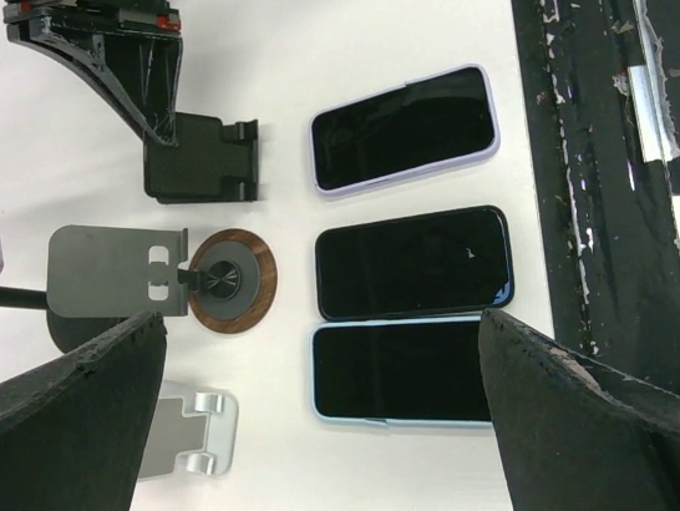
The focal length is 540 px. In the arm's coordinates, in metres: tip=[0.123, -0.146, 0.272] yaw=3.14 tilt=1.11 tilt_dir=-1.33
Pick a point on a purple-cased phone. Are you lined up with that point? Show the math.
Purple-cased phone: pixel (471, 74)
Going straight down, the gripper lands at: (487, 338)
Offset right in the image: about 0.001 m
Offset up in the image: about 0.200 m
Image right, in the arm's axes = (cos(yaw), sin(yaw)) = (cos(3.14), sin(3.14)) = (-1.000, 0.002)
Image up, in the arm's axes = (-sin(yaw), cos(yaw)) = (-0.002, -1.000)
Move = offset right * image right + offset up * image up = 0.001 * (-1.000, 0.002) + 0.200 * (-0.002, -1.000) = (-0.001, -0.200) m
Target = tip + move = (0.123, -0.146) + (-0.001, -0.200) = (0.122, -0.346) m
Length of the move = sqrt((-0.001)^2 + (-0.200)^2) = 0.200 m
Lined up (within 0.02 m)? 0.200 >= 0.02, so no
